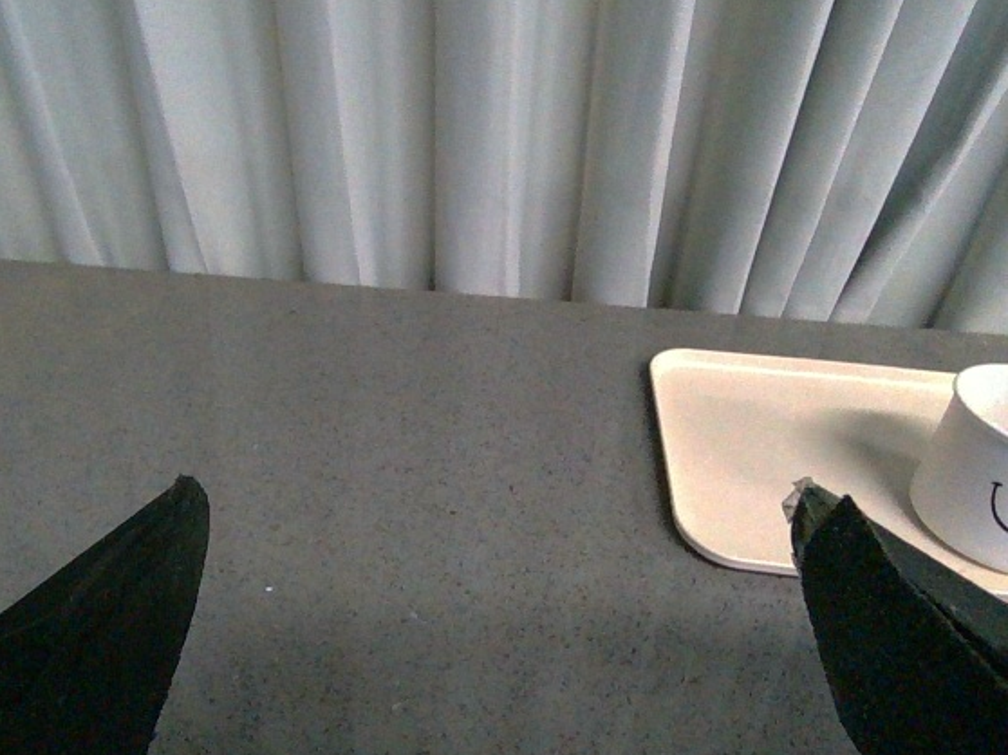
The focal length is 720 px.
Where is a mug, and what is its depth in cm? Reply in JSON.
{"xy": [961, 474], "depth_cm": 37.8}
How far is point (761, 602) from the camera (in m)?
0.379
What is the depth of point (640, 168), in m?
0.587
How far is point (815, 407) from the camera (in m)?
0.533
